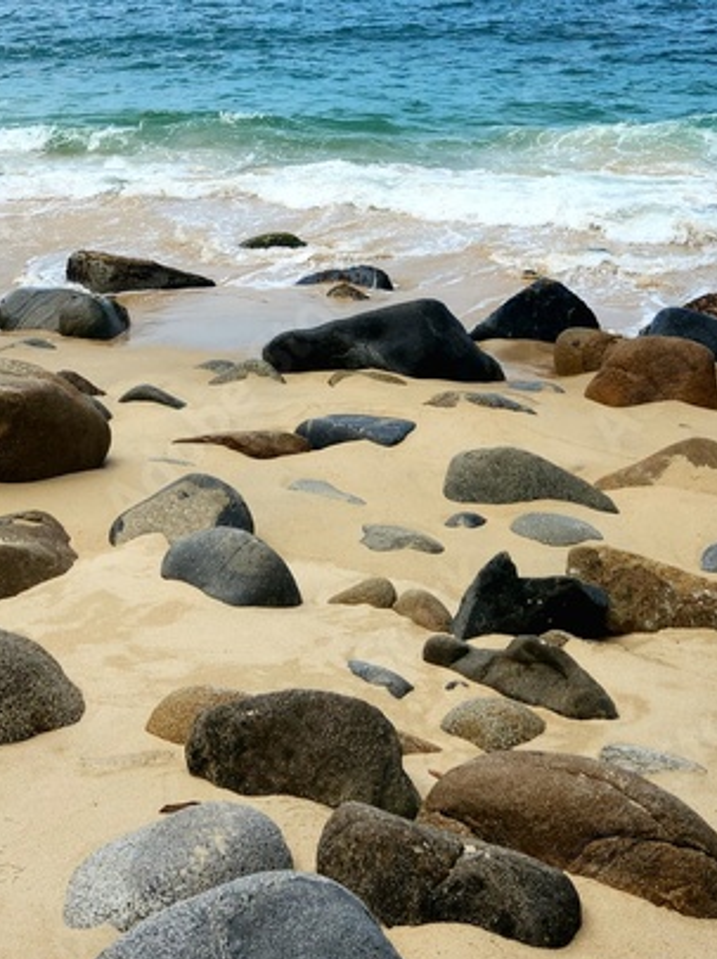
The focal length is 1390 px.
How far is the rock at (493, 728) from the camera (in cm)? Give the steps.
Edge pixels: (457, 703), (533, 740)
True span ≈ 24.3 cm
Span in pixels = √((533 − 457)² + (740 − 703)²) = 85 px
Depth = focal length × true span ÷ span in pixels = 1390 × 24.3 ÷ 85 = 397.4 cm
